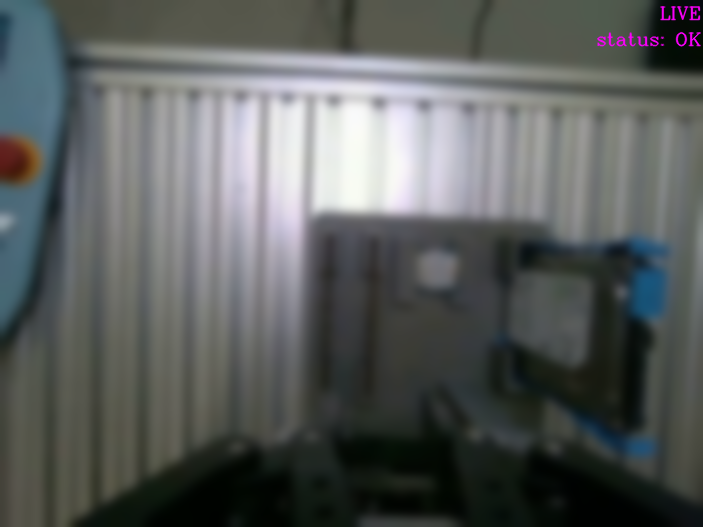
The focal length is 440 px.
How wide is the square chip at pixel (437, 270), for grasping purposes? about 3.1 centimetres
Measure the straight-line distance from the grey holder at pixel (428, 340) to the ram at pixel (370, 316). about 5.6 centimetres
